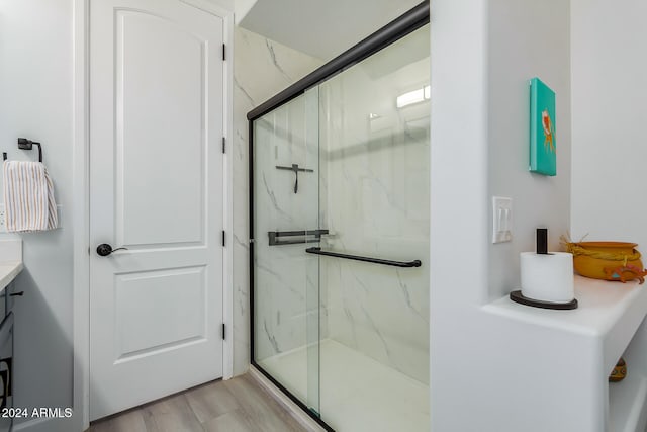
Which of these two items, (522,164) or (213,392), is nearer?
(522,164)

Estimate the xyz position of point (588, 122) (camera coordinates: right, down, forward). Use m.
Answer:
(1.30, -0.45, 1.48)

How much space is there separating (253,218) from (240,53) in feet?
3.96

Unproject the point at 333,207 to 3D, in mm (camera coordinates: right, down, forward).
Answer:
(71, -59, 2227)

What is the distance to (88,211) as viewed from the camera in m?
1.67

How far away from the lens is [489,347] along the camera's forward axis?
0.86 metres

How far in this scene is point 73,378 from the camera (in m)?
1.62

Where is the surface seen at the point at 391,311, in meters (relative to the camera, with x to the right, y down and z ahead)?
(0.48, 0.66, 2.12)

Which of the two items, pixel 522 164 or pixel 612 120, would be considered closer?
pixel 522 164

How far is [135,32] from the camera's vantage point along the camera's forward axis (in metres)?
1.80

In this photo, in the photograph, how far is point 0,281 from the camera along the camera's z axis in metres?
1.11

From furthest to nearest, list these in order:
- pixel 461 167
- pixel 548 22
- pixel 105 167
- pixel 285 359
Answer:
pixel 285 359
pixel 105 167
pixel 548 22
pixel 461 167

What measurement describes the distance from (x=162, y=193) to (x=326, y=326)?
5.13ft

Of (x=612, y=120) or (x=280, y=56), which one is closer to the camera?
(x=612, y=120)

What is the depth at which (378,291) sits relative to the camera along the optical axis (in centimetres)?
221

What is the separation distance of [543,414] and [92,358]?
207 cm

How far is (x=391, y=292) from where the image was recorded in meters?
2.11

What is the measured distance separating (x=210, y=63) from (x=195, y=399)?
2.21 m

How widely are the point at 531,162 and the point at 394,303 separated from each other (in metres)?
1.31

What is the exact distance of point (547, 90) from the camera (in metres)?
1.16

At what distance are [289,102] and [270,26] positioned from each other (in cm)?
67

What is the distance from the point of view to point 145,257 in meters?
1.85

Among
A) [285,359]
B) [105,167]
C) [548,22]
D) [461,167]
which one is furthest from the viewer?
[285,359]
